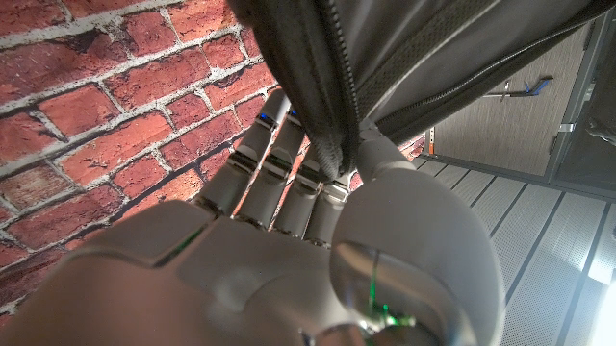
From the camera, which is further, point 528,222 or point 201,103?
point 528,222

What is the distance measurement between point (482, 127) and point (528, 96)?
0.369 m

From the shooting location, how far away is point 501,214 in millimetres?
1602

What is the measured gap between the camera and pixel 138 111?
425 millimetres

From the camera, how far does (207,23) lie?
464mm

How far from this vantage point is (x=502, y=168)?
1.921m

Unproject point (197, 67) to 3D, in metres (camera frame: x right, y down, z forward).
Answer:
(-0.253, -0.231, 0.474)

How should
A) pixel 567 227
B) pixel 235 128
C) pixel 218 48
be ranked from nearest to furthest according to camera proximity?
pixel 218 48 → pixel 235 128 → pixel 567 227

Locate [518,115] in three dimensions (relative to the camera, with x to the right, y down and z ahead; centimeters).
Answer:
(159.5, -46.2, 165.6)

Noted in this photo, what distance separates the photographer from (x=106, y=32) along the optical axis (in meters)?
0.370

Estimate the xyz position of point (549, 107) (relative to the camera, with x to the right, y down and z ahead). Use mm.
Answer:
(1658, -474, 1498)

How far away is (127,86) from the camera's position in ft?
1.328

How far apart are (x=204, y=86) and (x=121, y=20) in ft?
0.517

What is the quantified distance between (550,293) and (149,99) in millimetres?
1869

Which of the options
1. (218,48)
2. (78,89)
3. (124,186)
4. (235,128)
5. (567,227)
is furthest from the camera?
(567,227)

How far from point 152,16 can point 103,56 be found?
0.358 feet

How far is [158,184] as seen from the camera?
1.573 ft

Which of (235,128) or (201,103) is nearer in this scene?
(201,103)

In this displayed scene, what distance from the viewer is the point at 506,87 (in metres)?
1.635

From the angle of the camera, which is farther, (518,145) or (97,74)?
(518,145)

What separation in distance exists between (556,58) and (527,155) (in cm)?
67.0

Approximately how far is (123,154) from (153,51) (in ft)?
0.641

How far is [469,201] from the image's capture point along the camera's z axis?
177.9 centimetres
